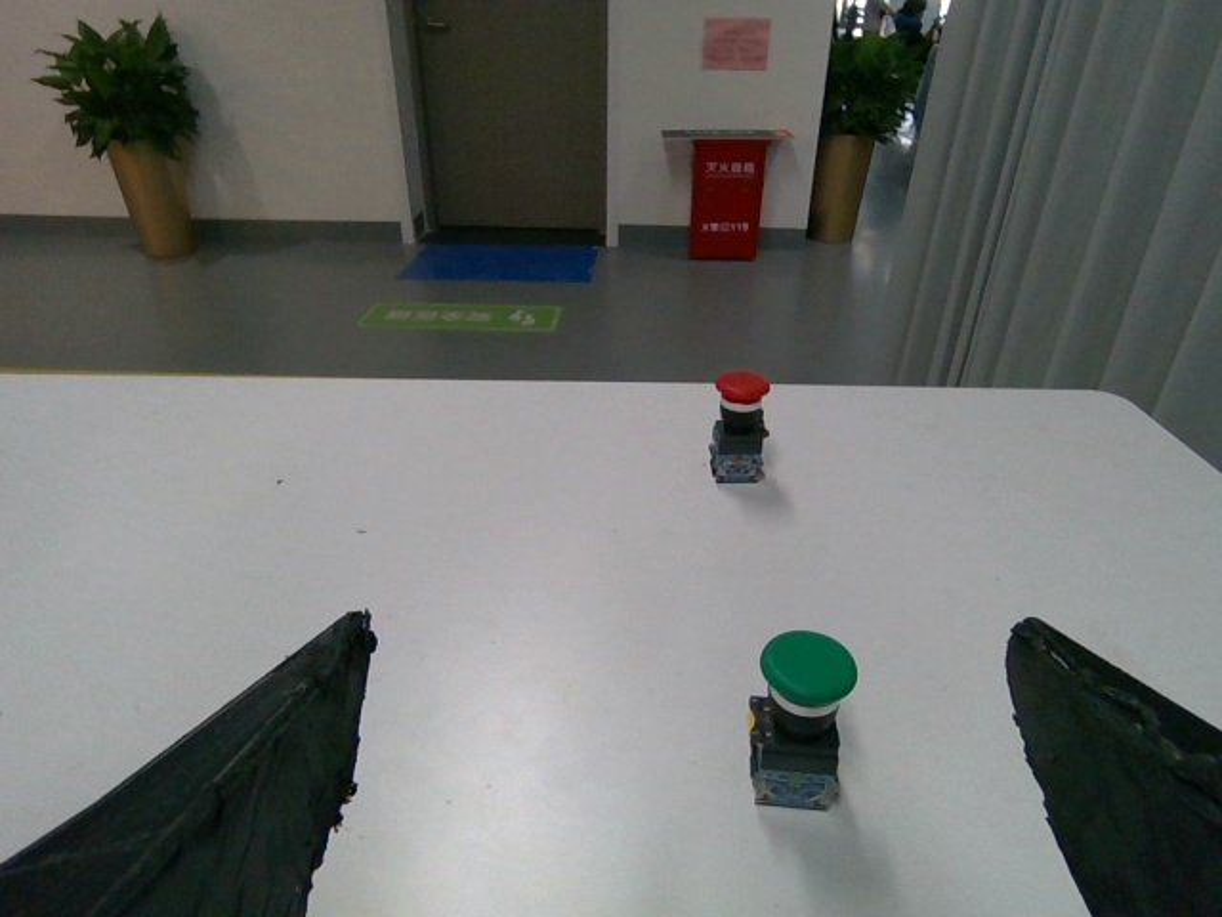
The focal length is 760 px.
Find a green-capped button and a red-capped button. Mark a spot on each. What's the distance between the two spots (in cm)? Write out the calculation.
Green-capped button: pixel (808, 667), depth ≈ 29.3 cm
Red-capped button: pixel (739, 386), depth ≈ 52.6 cm
Gap across the image ≈ 13.4 cm
Depth gap = 52.6 - 29.3 = 23.3 cm
Total distance = sqrt(gap across the image^2 + depth gap^2) = sqrt(13.4^2 + 23.3^2) = 26.9 cm
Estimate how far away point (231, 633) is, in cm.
42.3
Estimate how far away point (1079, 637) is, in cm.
42.2
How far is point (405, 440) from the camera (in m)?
0.61
